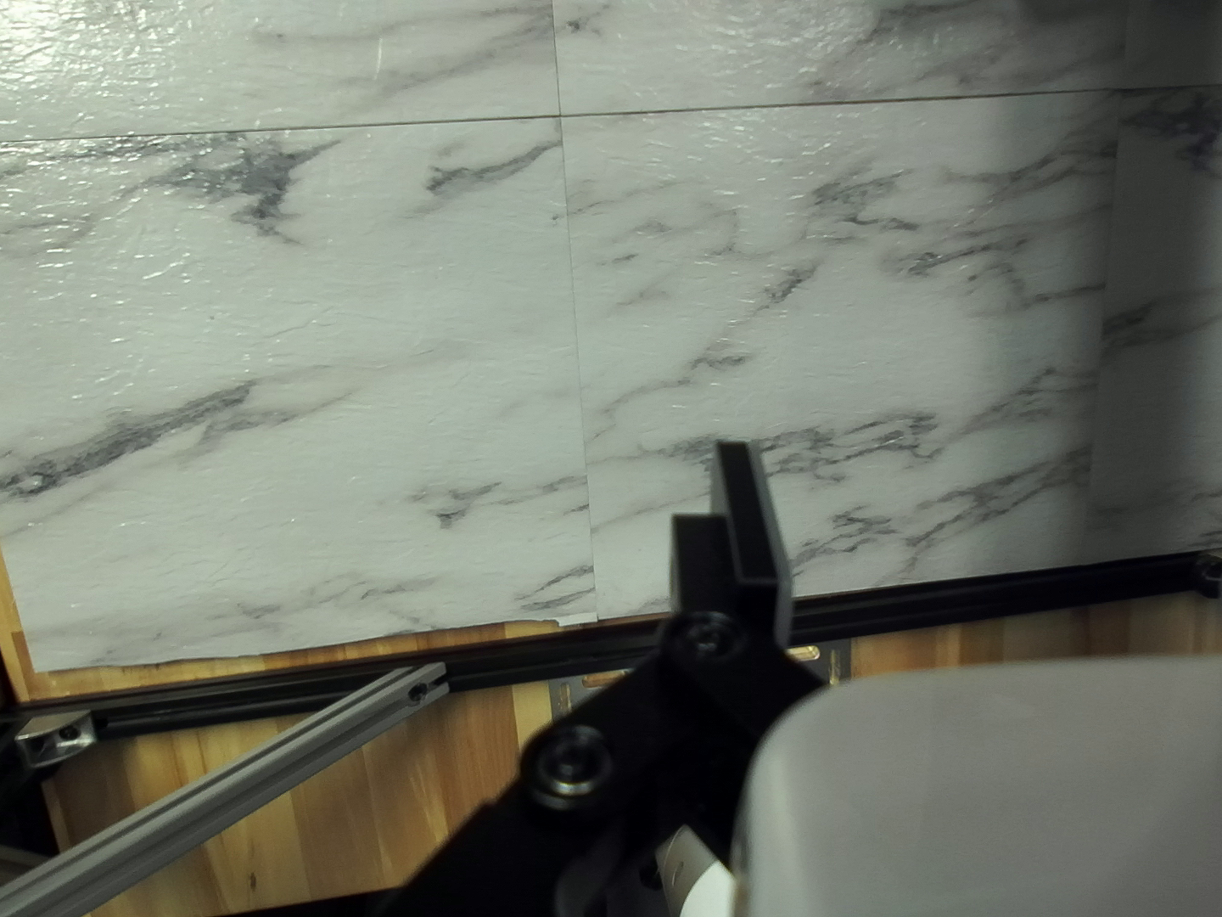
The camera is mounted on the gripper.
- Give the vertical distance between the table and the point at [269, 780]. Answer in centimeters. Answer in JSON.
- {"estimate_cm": 9.0}
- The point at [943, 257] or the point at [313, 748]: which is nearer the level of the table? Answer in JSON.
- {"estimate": "point at [943, 257]"}
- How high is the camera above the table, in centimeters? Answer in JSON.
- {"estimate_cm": 47.6}
